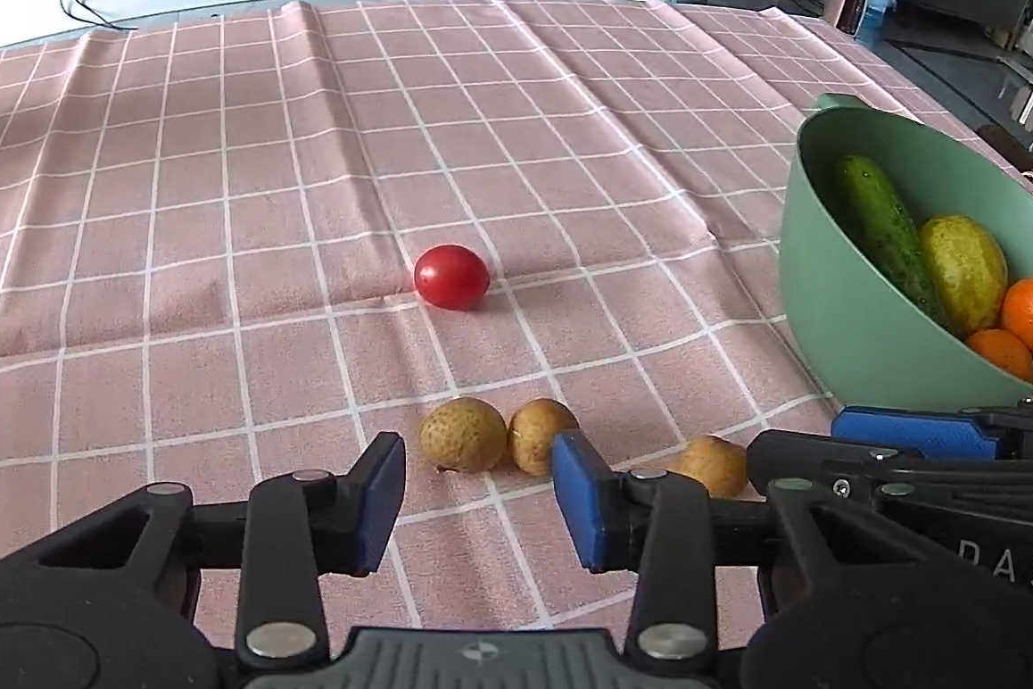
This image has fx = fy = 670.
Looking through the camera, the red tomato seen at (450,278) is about 26.3 cm away.
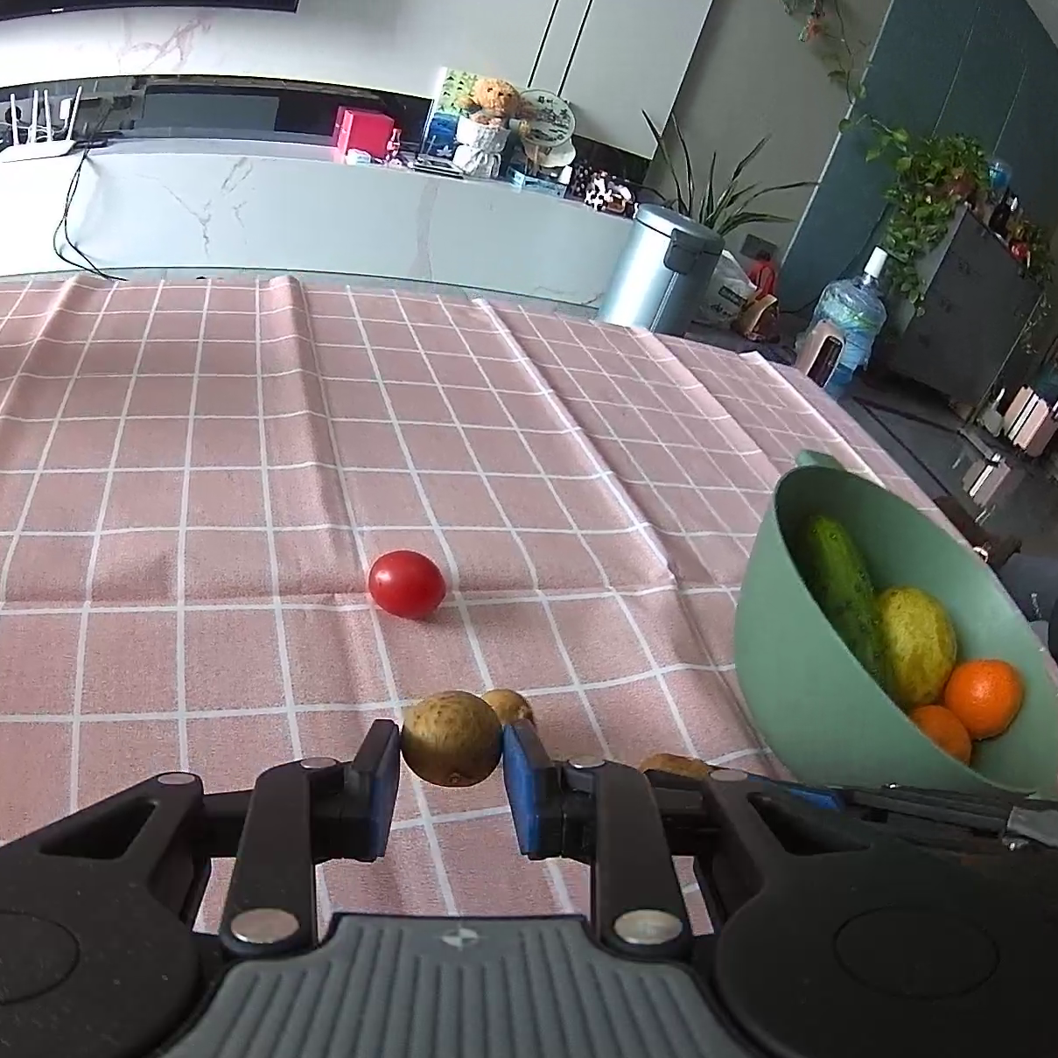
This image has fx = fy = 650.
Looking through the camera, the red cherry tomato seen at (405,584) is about 24.9 cm away.
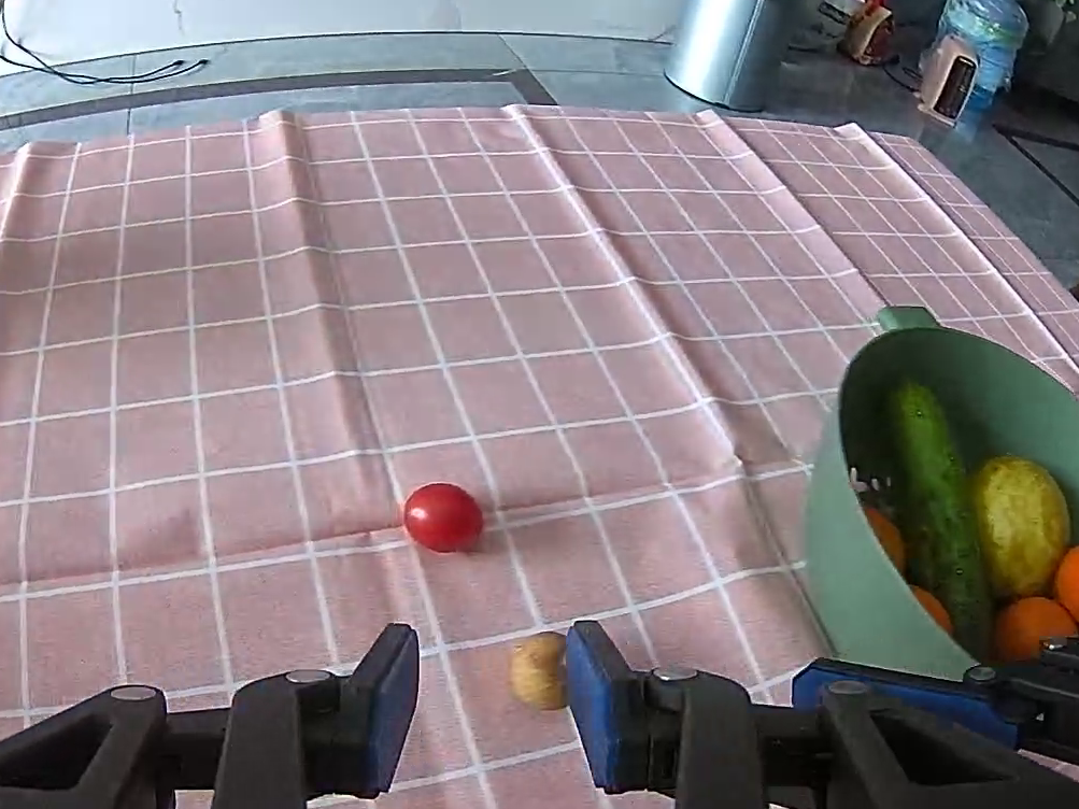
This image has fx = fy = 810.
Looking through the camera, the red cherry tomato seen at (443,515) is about 29.3 cm away.
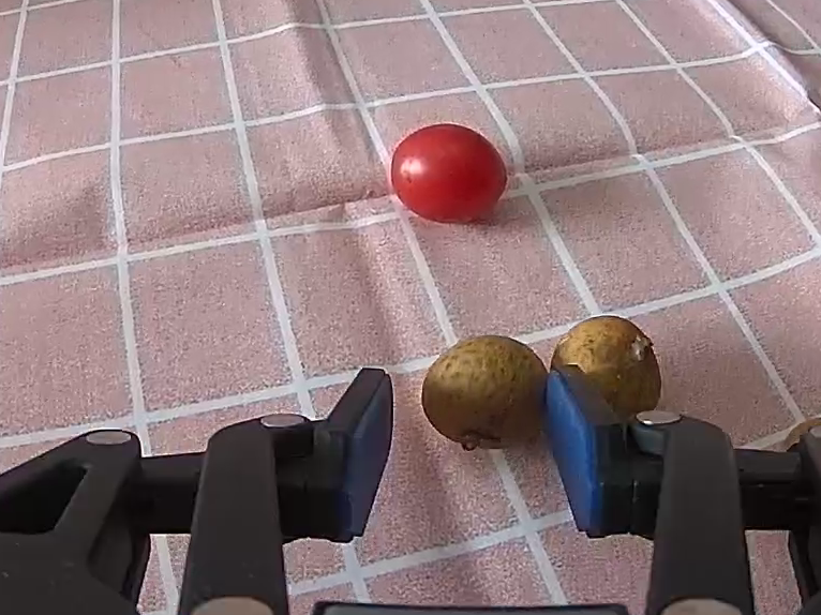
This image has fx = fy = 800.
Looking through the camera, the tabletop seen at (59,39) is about 25.6 cm away.
